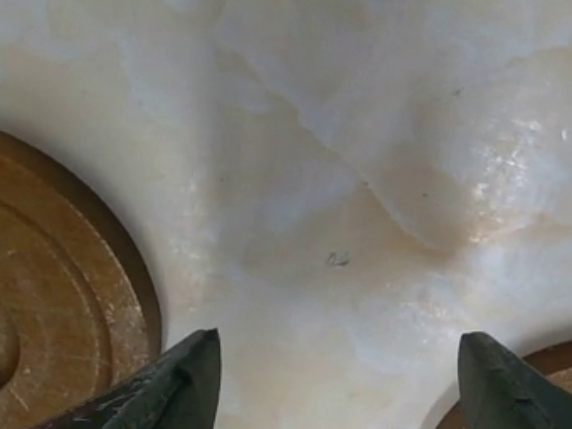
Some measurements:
Q: So how far away from us is point [424, 21] in this picture? [millimeters] Format: JSON
A: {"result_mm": 145}
Q: How far does the camera sit from point [121, 312]? [millimeters] Format: JSON
A: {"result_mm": 167}
Q: I want to know how far point [495, 185] is from the camera. [millimeters] Format: JSON
A: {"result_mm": 157}
Q: point [266, 160] further than 300 millimetres from cam
Format: JSON
A: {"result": false}
Q: Point [238, 234] is how far from the camera? [millimeters] Format: JSON
A: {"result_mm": 167}
